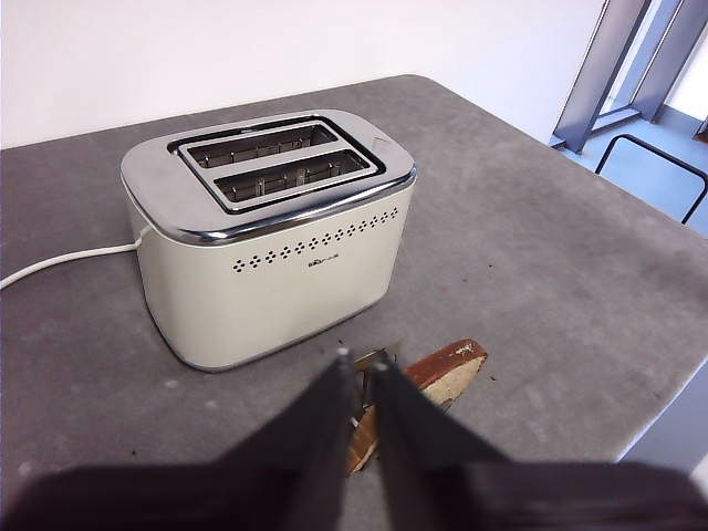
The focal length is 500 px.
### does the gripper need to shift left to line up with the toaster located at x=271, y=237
yep

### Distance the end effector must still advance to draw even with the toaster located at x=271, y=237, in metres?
0.256 m

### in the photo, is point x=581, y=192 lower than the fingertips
nope

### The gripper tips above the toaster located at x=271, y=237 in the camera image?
nope

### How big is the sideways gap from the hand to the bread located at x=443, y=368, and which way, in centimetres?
right by 6.0 cm

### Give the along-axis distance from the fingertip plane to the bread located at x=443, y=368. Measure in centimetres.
20.7 cm

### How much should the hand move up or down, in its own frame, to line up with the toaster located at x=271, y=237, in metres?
down by 0.043 m

